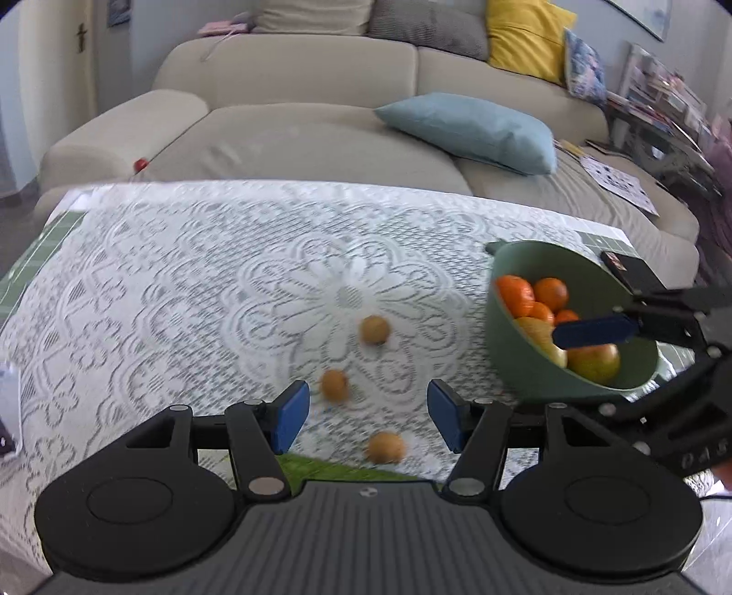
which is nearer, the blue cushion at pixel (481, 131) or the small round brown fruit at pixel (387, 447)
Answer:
the small round brown fruit
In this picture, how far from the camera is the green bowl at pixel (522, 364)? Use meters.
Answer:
0.24 m
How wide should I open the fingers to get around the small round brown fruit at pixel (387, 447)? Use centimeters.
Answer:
3 cm
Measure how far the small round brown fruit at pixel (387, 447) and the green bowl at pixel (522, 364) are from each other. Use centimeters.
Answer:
12 cm
